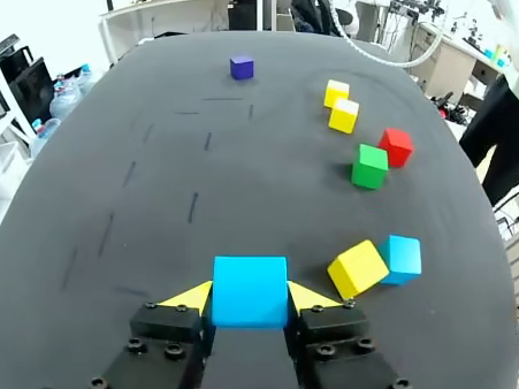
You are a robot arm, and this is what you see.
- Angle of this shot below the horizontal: 54°
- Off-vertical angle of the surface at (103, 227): 90°
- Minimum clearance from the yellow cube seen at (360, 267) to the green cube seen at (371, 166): 0.080 m
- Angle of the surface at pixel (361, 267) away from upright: 89°
